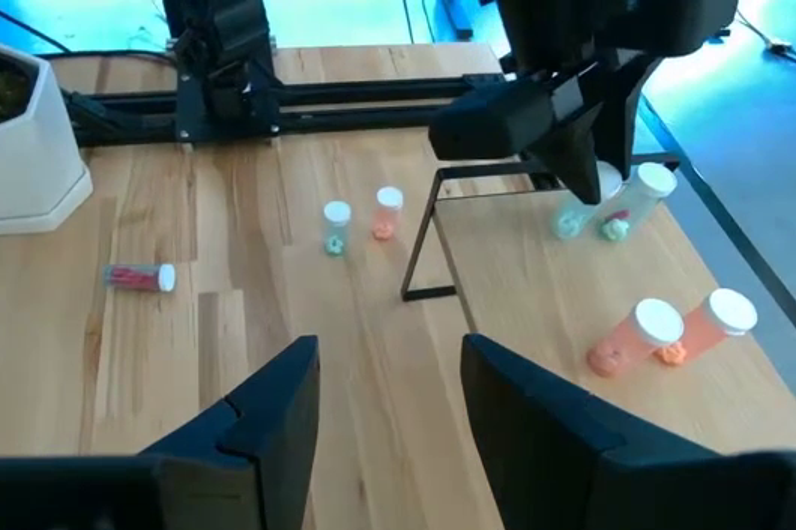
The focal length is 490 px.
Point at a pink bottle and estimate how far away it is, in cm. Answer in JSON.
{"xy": [648, 331], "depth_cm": 26.3}
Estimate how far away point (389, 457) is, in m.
0.413
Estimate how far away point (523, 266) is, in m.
0.353
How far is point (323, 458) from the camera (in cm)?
40.8
